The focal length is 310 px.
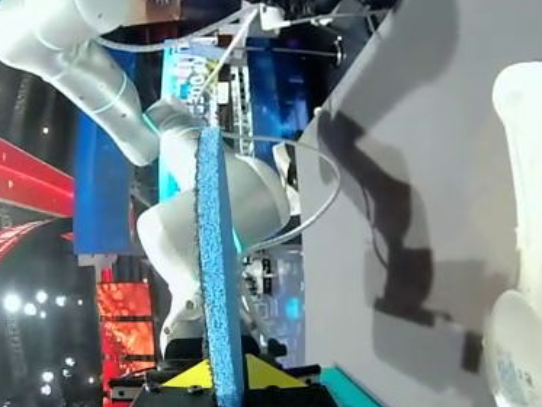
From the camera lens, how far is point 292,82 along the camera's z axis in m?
2.578

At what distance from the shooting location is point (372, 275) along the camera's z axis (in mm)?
495

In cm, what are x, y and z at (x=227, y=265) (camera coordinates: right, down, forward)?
(-1.2, 1.6, 8.1)

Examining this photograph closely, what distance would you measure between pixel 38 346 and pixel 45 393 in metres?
0.977

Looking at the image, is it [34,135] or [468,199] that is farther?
[34,135]

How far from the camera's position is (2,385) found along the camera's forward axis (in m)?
2.855

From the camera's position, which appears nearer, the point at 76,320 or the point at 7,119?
the point at 7,119

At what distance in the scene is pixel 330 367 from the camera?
0.659 m

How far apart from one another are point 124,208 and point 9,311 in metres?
4.070

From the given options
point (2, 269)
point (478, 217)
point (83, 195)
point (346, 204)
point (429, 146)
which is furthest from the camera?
point (2, 269)

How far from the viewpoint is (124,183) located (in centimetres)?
220.1

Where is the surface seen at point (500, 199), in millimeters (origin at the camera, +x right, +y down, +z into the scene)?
(217, -12, 232)

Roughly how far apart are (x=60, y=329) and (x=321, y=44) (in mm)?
6704

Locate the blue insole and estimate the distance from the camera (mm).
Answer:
(214, 260), 79 mm

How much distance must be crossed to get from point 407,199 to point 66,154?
22.700 feet

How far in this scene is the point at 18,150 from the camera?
3.635 m

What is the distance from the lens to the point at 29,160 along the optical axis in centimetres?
390.3

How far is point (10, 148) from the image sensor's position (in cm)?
345.5
